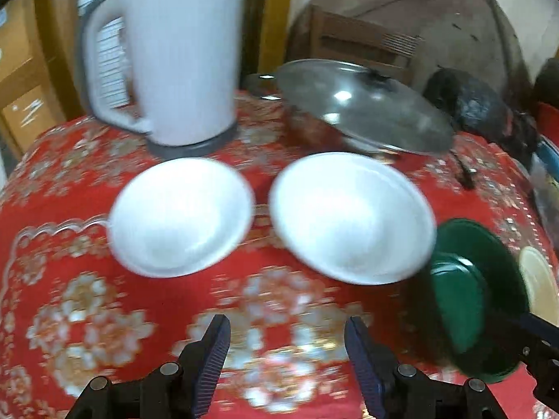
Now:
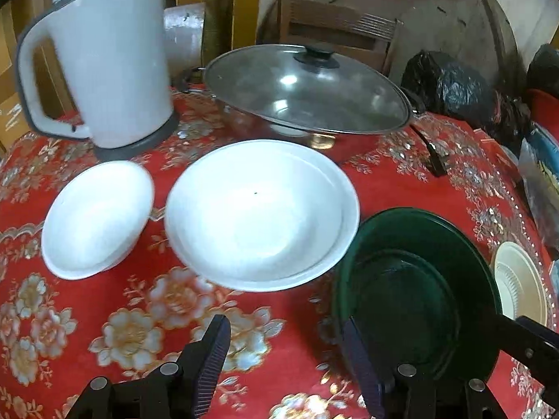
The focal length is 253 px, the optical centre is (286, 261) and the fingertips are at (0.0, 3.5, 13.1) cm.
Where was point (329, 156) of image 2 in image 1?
[399, 171]
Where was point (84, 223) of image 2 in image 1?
[163, 219]
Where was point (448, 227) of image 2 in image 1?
[488, 235]
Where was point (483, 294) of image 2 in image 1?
[515, 291]
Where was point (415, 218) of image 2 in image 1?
[466, 227]
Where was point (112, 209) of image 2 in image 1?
[195, 206]
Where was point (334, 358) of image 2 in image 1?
[413, 351]
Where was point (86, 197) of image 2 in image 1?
[162, 192]
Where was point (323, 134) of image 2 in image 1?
[389, 151]
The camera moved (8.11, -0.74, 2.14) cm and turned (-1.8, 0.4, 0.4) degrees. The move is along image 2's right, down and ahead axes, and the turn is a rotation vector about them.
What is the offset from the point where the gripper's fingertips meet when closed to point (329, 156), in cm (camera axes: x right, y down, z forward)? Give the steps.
In image 1: (399, 171)
Lens distortion: too large to triangulate
Estimated depth ~ 25.5 cm
Right of the camera ~ 4.7 cm
Down from the camera ~ -11.4 cm
From the fingertips = (right, down, depth) - fingertips = (4.7, -11.4, 25.5) - (0.0, 3.5, 13.1) = (4.7, -14.9, 12.4) cm
If I closed now, would that point be between the fingertips? no
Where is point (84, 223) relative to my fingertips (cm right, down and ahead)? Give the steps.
In image 1: (163, 219)
Lens distortion: too large to triangulate
Estimated depth ~ 20.0 cm
Right of the camera ~ -21.2 cm
Down from the camera ~ -4.0 cm
From the fingertips = (right, down, depth) - fingertips = (-21.2, -4.0, 20.0) - (0.0, 3.5, 13.1) = (-21.2, -7.5, 6.9) cm
If I closed now, would that point be between the fingertips? no
